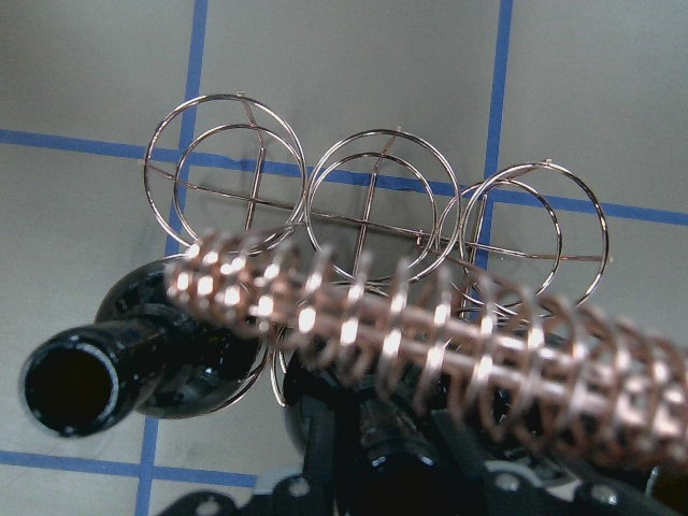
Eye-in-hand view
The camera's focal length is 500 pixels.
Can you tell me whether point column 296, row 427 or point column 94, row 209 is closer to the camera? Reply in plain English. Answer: In the depth comparison of point column 296, row 427 and point column 94, row 209, the closer one is point column 296, row 427.
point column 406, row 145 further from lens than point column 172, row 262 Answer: yes
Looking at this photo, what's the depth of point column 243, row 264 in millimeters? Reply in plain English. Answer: Point column 243, row 264 is at a depth of 155 millimetres.
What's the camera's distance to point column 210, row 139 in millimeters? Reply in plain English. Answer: From the viewpoint of this photo, point column 210, row 139 is 377 millimetres away.
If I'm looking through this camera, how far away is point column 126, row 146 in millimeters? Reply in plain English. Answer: In this image, the depth of point column 126, row 146 is roughly 373 millimetres.
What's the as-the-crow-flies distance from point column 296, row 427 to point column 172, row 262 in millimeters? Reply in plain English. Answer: Between point column 296, row 427 and point column 172, row 262, the distance is 96 millimetres.
